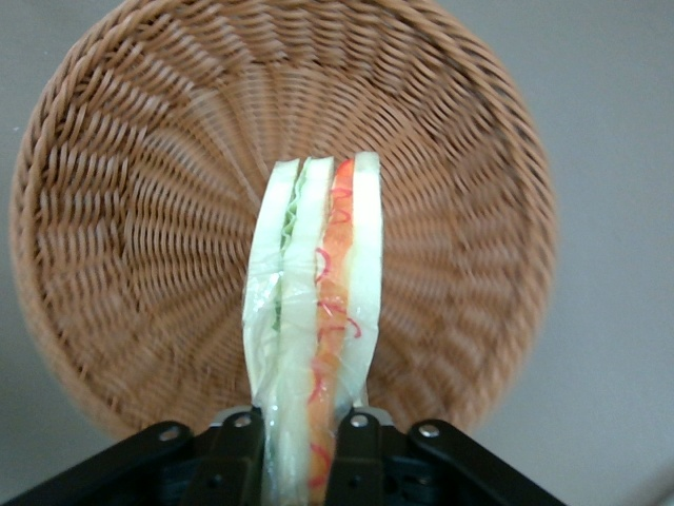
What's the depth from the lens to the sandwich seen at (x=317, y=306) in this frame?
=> approximately 13.6 centimeters
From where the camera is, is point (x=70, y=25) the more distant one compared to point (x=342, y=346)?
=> yes
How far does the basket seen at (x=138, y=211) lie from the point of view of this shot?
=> approximately 26.0 centimeters
